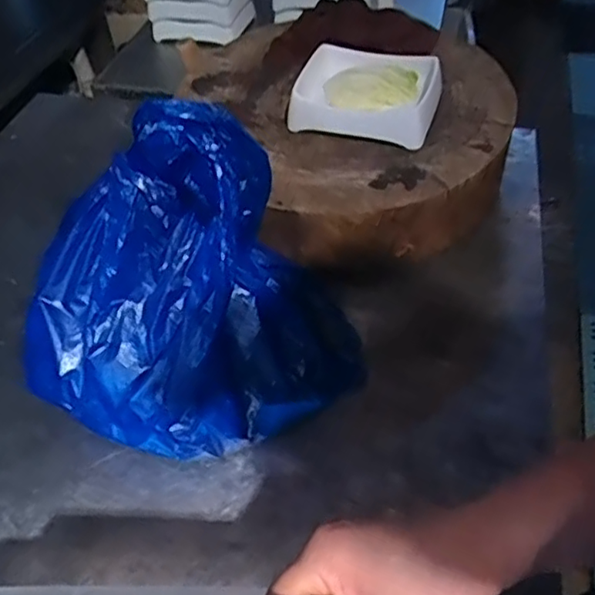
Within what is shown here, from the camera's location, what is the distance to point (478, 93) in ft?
2.283

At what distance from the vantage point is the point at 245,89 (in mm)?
742

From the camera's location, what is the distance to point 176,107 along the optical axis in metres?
0.455

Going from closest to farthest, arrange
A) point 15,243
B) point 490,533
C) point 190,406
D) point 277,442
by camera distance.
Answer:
point 490,533 < point 190,406 < point 277,442 < point 15,243

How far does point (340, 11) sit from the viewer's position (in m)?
0.793

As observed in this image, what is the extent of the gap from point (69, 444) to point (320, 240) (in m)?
0.311

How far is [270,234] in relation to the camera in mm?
642

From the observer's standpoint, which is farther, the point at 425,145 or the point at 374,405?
the point at 425,145

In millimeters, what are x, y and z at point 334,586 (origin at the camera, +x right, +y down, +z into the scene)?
(17, 133, 284)

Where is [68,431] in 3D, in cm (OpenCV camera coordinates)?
(-21.6, 12.7, 58.1)

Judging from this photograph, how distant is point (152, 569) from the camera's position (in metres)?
0.505

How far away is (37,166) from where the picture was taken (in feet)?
2.740

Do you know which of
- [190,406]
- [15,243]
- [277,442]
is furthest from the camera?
[15,243]

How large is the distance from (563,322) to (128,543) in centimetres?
128.9

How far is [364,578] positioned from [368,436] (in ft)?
0.958

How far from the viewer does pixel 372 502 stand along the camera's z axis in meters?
0.534

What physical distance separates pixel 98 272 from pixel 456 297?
38.0cm

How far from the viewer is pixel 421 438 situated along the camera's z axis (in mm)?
564

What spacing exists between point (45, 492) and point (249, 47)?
1.884ft

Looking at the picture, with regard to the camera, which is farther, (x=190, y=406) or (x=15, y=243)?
(x=15, y=243)

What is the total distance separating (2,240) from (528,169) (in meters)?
0.655

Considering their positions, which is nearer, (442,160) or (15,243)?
(442,160)

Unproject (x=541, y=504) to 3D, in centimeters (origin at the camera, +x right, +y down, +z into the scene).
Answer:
(11.5, 9.8, 28.9)
